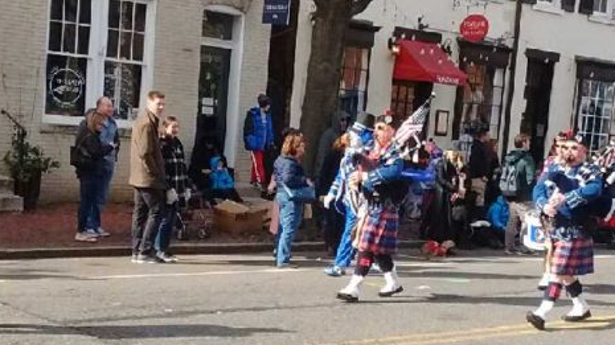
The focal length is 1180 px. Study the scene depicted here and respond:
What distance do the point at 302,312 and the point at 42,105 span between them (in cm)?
958

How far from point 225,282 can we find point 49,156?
732cm

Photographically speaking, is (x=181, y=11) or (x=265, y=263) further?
(x=181, y=11)

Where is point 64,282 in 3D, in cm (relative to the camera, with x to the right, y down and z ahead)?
(-252, 115, 1242)

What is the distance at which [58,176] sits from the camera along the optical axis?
19.7 m

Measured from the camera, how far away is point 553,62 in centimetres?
2826

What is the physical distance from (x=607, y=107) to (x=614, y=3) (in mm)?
2617

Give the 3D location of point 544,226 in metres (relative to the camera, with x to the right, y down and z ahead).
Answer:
(2.20, 0.50, 10.90)

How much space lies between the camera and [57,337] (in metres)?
9.35

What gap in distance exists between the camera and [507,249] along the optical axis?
18248 millimetres

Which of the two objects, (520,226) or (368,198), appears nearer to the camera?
(368,198)

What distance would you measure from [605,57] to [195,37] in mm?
12698

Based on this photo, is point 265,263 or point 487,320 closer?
point 487,320

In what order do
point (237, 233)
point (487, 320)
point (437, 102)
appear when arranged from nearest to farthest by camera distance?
point (487, 320) < point (237, 233) < point (437, 102)

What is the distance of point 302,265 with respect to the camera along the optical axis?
1521 centimetres

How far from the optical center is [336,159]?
1745cm

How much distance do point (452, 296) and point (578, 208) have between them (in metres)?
2.65

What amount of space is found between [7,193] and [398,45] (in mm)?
9076

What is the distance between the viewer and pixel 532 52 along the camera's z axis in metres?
27.5

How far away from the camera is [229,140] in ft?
72.2

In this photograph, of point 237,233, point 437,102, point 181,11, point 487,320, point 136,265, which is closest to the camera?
point 487,320

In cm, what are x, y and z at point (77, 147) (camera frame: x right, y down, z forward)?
(-309, -33, 1621)

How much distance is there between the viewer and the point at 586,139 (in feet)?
97.2
